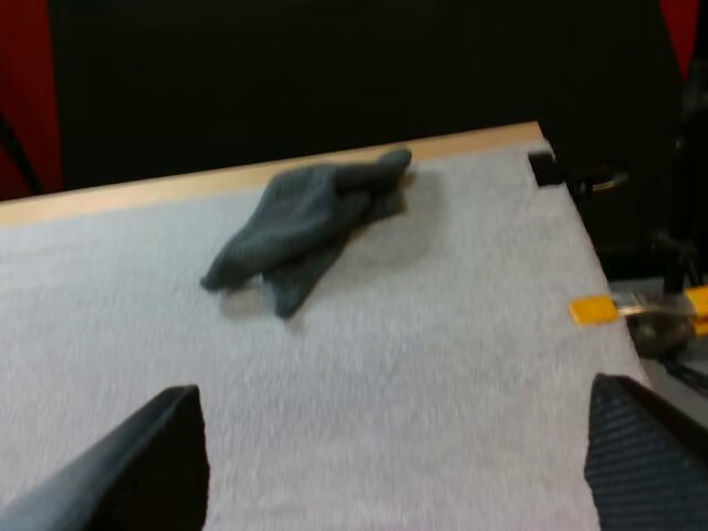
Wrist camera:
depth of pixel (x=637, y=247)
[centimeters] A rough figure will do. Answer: approx. 125 cm
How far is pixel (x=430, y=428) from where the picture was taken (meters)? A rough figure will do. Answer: approx. 0.48 m
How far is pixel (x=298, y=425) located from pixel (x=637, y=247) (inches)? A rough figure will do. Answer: approx. 37 in
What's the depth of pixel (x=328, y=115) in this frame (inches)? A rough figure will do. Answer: approx. 52 in
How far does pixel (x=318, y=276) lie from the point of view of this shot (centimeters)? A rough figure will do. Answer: approx. 63 cm
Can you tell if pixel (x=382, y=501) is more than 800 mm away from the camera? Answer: no
